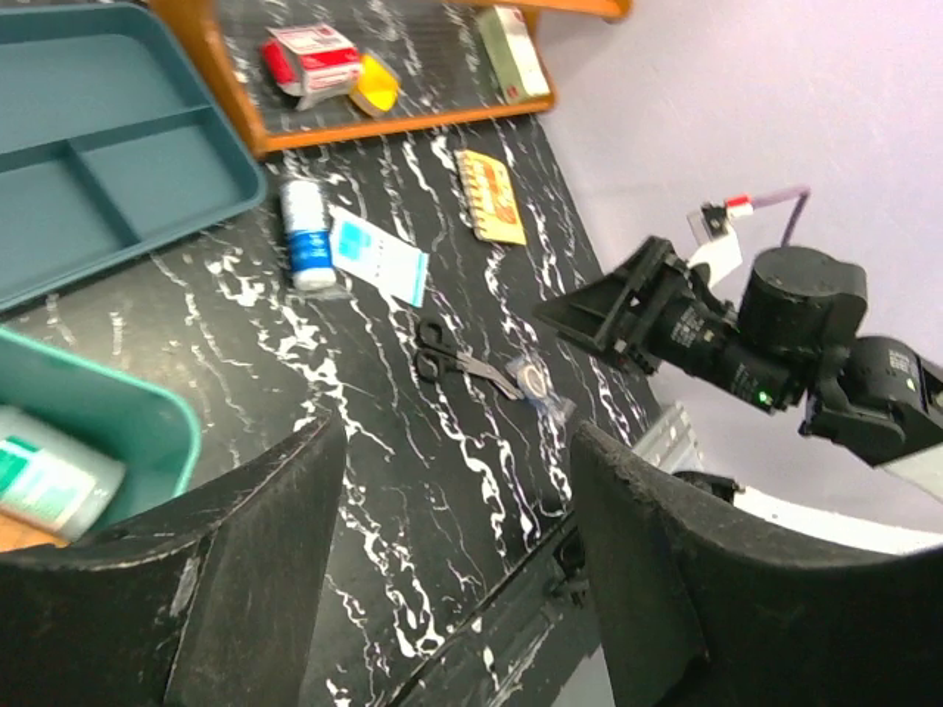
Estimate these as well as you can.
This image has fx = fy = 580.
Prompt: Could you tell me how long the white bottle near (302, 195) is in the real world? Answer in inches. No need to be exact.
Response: 3 inches.

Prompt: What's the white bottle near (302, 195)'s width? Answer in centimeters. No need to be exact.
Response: 3 centimeters.

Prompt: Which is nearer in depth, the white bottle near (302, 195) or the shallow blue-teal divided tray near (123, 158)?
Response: The shallow blue-teal divided tray.

